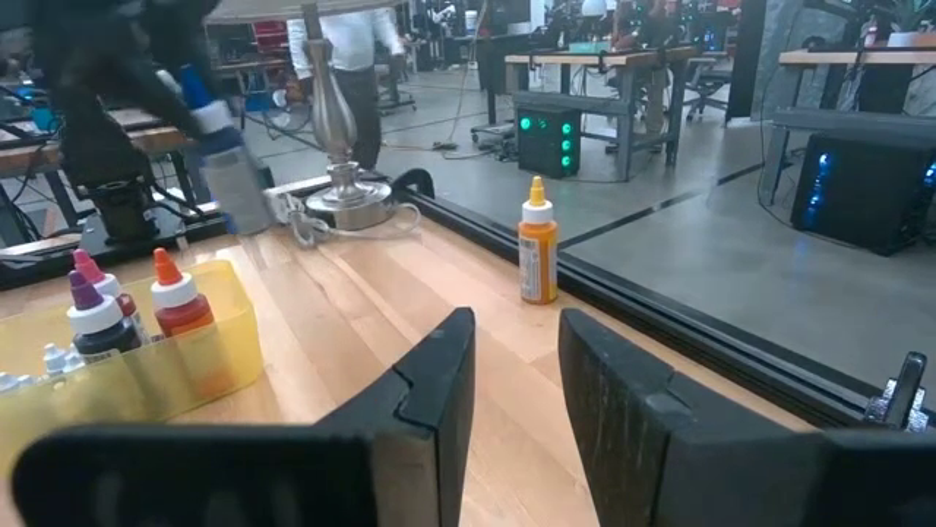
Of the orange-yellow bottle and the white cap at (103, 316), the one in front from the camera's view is the white cap.
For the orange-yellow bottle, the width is 3.4 centimeters.
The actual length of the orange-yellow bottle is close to 12.2 centimeters.
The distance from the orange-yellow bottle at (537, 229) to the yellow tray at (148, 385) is 32.5 centimeters.
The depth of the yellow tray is 32.7 centimeters.
